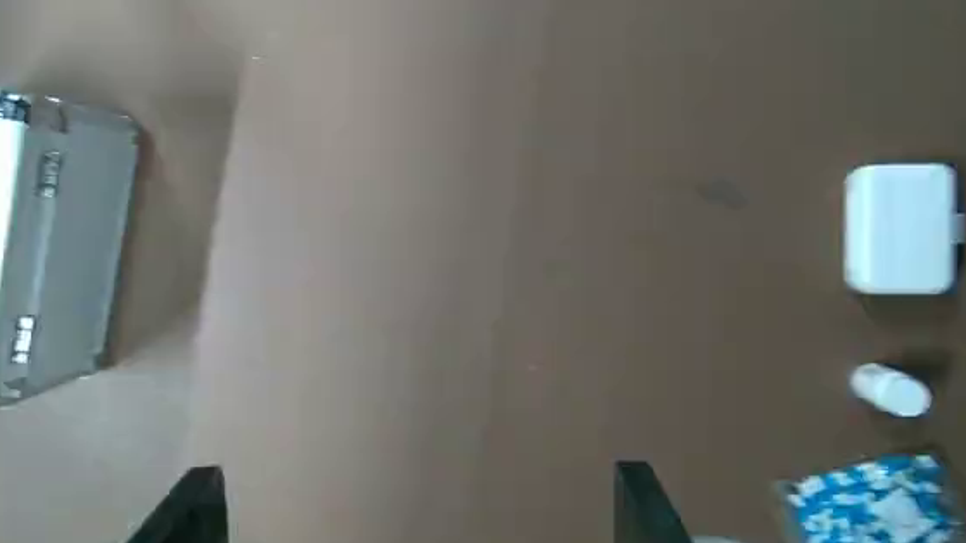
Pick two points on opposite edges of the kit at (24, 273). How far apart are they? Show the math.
Physical size: about 24.0 cm
Opposite edges: (24, 95), (24, 398)
Size in the image = 398 - 95 = 303 px
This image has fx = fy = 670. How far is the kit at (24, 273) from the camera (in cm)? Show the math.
Depth = focal length * physical size / size in the image = 670 * 24.0 / 303 = 53.1 cm
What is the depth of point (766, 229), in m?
0.588
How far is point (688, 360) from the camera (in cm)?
59.6
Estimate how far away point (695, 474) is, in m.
0.597
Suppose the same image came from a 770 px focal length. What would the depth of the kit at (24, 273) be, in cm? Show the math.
Depth = focal length * physical size / size in the image = 770 * 24.0 / 303 = 61.0 cm
